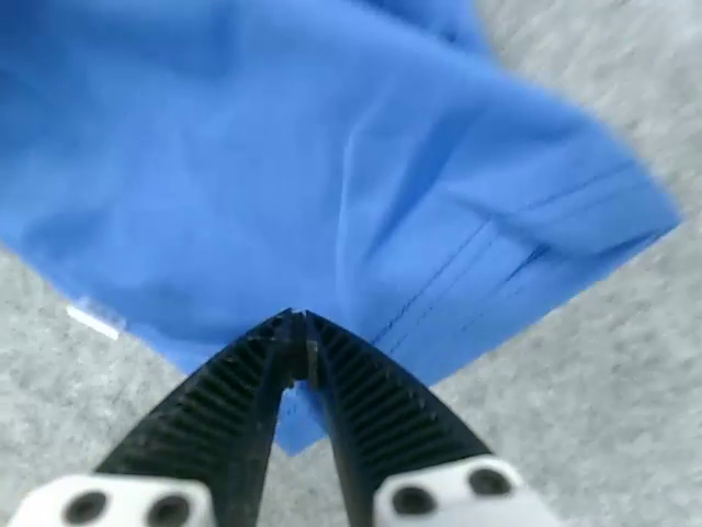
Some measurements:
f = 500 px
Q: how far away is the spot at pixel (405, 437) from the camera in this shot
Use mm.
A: 90 mm
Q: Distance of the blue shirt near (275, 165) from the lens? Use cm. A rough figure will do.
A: 16 cm
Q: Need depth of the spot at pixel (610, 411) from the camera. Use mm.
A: 206 mm
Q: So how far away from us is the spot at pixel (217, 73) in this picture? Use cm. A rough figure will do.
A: 15 cm
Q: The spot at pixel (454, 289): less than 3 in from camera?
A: Nope
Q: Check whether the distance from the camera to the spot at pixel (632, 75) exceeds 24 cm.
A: Nope
